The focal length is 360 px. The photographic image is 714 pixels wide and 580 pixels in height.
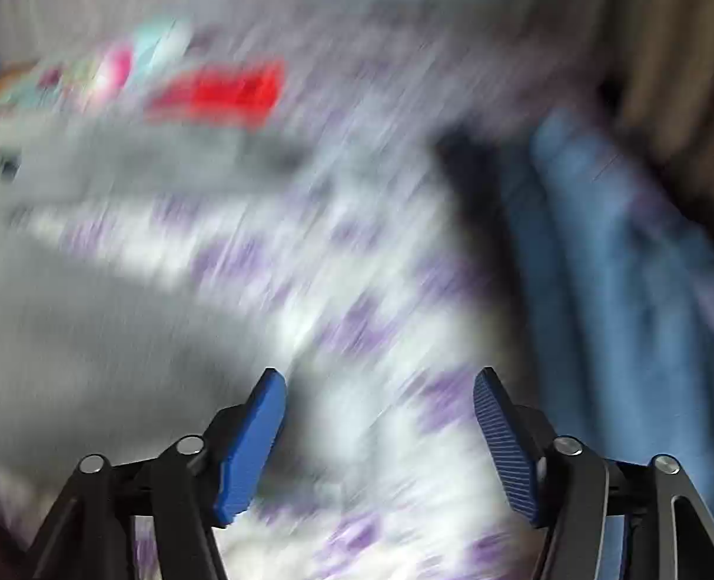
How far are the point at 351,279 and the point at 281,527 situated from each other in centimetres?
16.9

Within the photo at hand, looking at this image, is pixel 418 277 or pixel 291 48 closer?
pixel 418 277

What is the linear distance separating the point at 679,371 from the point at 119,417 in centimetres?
35.5

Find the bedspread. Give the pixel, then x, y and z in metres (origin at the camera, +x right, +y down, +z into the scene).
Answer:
[354, 328], at (-0.002, 0.024, 0.227)

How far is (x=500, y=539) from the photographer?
5.46 inches

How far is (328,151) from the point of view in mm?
406

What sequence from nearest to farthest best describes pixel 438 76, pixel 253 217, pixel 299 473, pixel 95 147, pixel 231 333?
1. pixel 299 473
2. pixel 231 333
3. pixel 253 217
4. pixel 95 147
5. pixel 438 76

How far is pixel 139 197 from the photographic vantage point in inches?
12.30

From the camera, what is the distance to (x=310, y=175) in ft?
1.196

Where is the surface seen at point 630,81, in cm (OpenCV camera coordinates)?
(44.7, -34.8, 39.7)

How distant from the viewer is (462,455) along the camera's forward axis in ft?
0.555

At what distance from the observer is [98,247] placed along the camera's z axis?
253 millimetres

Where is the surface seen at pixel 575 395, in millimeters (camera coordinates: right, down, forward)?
(120, 59, 169)

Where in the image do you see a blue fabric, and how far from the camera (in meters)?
[631, 293], 0.214 meters

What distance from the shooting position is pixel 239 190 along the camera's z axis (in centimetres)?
33.6

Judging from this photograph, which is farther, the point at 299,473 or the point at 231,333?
the point at 231,333

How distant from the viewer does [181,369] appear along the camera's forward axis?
0.631 ft

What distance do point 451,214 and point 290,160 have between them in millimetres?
188

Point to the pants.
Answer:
(55, 306)

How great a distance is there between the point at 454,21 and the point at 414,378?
2.566 ft
